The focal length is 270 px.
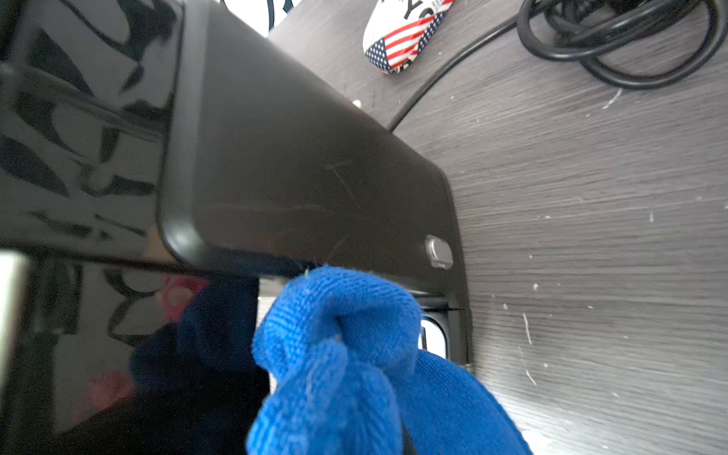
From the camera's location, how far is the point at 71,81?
6.2 centimetres

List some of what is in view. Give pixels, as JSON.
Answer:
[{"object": "crumpled blue microfibre cloth", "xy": [343, 341]}]

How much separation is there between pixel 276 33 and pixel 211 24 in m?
0.508

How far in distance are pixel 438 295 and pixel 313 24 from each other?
0.430 metres

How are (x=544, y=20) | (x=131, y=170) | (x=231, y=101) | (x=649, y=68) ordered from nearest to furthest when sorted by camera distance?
(x=131, y=170)
(x=231, y=101)
(x=649, y=68)
(x=544, y=20)

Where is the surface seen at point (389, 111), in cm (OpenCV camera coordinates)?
(2.5, -11.1, 27.8)

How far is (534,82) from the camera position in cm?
19.5

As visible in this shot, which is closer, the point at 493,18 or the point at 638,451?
the point at 638,451

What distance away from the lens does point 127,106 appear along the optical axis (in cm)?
7.0

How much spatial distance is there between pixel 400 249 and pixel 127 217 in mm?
115

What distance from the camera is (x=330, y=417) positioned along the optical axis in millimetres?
53

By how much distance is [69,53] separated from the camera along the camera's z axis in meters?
0.063

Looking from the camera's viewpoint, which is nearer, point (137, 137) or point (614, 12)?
point (137, 137)

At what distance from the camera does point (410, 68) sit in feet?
0.882

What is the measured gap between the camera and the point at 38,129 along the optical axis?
56 mm

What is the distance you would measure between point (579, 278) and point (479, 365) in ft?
0.263

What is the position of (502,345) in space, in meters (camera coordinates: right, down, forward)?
(0.091, 0.072, 0.180)

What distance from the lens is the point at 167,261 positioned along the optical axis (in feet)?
0.229
